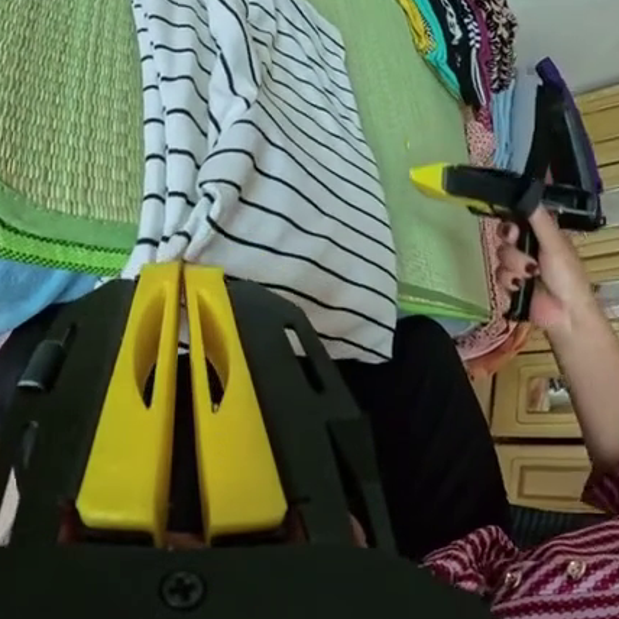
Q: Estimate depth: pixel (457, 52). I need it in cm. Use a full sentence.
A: Seen from the camera, pixel (457, 52) lies at a depth of 80.6 cm.
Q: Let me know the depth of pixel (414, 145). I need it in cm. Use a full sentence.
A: The distance from the camera to pixel (414, 145) is 63.5 cm.
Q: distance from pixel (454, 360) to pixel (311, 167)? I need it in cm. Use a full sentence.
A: Pixel (454, 360) and pixel (311, 167) sit about 35.7 cm from each other.
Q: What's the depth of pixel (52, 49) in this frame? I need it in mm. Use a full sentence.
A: Measured from the camera, pixel (52, 49) is 162 mm away.
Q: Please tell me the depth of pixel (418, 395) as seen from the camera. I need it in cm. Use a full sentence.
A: In camera coordinates, pixel (418, 395) has a depth of 47.1 cm.
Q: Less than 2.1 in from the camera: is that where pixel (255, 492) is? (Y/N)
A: N.
